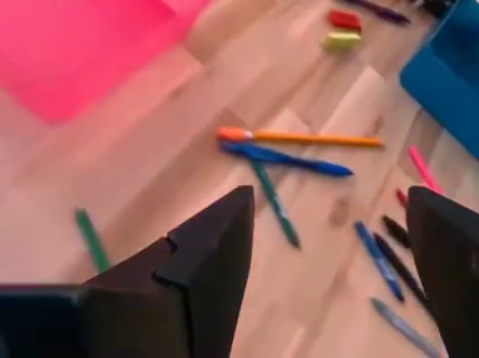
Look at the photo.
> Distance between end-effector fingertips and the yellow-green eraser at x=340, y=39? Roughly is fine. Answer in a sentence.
The gap between the jaw tips and the yellow-green eraser at x=340, y=39 is about 41 centimeters.
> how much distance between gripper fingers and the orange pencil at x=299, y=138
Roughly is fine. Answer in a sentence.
The straight-line distance between the gripper tips and the orange pencil at x=299, y=138 is 30 centimeters.
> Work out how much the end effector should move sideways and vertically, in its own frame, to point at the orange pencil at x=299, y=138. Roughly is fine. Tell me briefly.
Move 1 centimeter to the left and 9 centimeters down.
